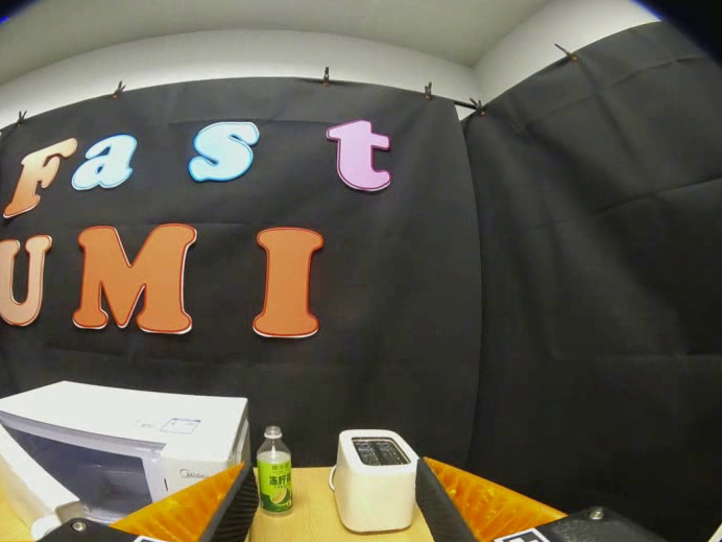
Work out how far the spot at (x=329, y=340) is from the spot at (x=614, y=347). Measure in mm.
roughly 678 millimetres
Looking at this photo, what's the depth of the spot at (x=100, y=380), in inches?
Maybe 24.7 inches.
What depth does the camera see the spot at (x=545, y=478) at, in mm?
Around 574 millimetres.
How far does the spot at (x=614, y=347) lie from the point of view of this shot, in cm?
Somewhere near 56.3 centimetres.
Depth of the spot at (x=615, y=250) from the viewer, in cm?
61.4 centimetres.
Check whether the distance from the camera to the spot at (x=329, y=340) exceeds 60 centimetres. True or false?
true
